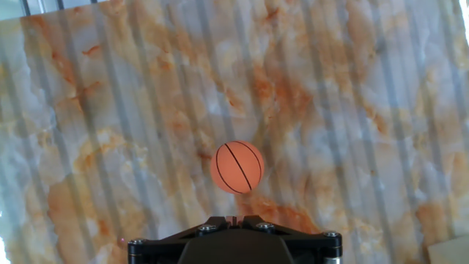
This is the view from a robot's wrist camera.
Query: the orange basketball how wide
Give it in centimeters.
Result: Looks like 5.7 cm.
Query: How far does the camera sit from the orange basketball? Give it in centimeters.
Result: 34.9 cm or so.
